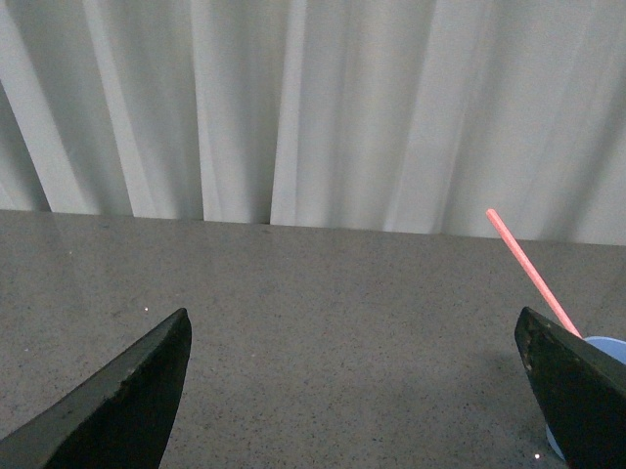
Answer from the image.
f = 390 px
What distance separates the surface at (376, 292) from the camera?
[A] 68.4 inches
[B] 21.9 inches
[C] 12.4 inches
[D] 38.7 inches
[B] 21.9 inches

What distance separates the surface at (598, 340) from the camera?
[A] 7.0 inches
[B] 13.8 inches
[B] 13.8 inches

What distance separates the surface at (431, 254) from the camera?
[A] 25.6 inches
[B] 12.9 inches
[A] 25.6 inches

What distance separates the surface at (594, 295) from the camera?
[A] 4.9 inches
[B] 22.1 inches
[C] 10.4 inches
[B] 22.1 inches

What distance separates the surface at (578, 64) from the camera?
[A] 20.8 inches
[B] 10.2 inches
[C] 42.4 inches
[A] 20.8 inches

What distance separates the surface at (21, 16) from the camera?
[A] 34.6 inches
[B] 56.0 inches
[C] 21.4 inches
[C] 21.4 inches

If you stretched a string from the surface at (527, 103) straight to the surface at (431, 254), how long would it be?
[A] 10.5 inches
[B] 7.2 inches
[A] 10.5 inches

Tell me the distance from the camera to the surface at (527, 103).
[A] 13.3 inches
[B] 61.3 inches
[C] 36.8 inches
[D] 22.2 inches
[D] 22.2 inches

